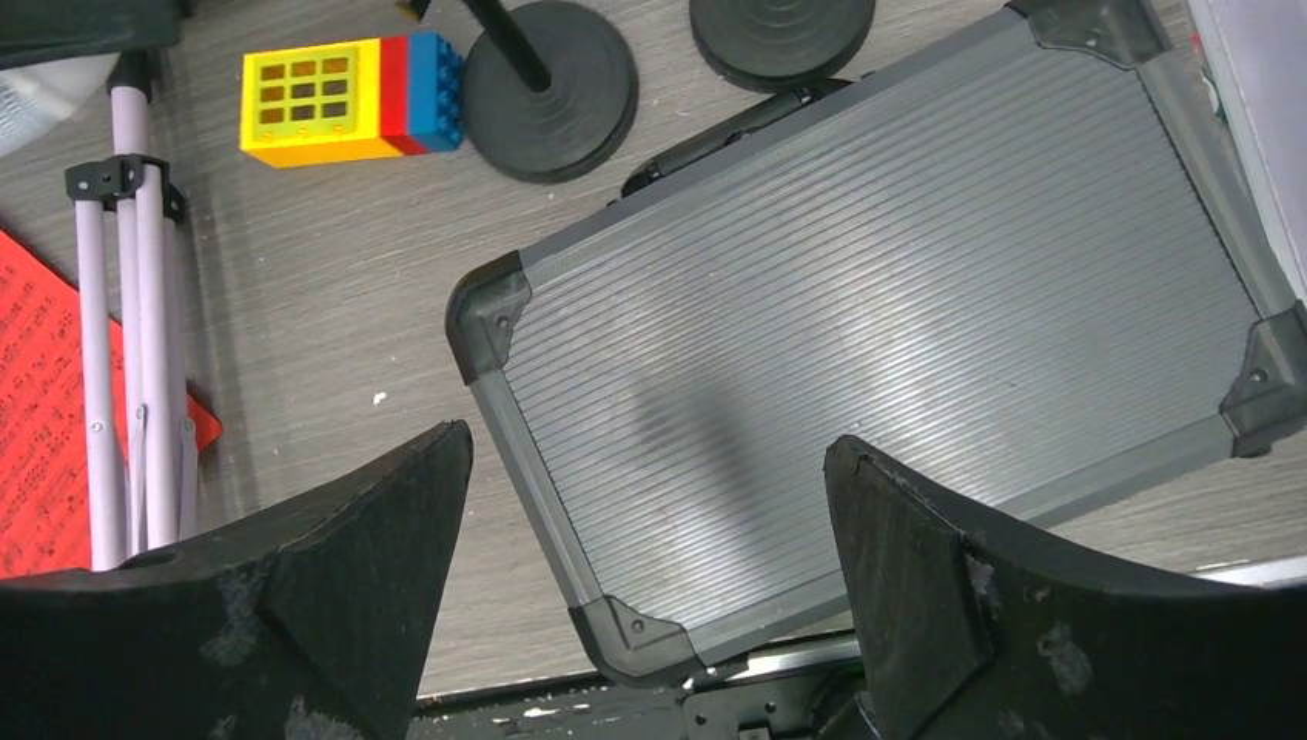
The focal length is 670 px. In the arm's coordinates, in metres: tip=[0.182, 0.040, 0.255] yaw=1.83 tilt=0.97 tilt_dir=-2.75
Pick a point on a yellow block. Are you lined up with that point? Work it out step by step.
Yellow block: pixel (310, 88)
Where the gripper would land if it went straight down: (712, 436)
Error right in the image ~ -0.257 m
Error up in the image ~ 0.213 m
Image right, in the arm's axes = (cos(yaw), sin(yaw)) = (cos(1.83), sin(1.83)) = (-0.256, 0.967)
Image up, in the arm's axes = (-sin(yaw), cos(yaw)) = (-0.967, -0.256)
Move = error right * image right + error up * image up = -0.257 * (-0.256, 0.967) + 0.213 * (-0.967, -0.256) = (-0.140, -0.303) m
New position = tip + move = (0.182, 0.040) + (-0.140, -0.303) = (0.042, -0.263) m
Length of the move = sqrt((-0.140)**2 + (-0.303)**2) = 0.334 m
Lined up (within 0.02 m)? 0.334 >= 0.02, so no
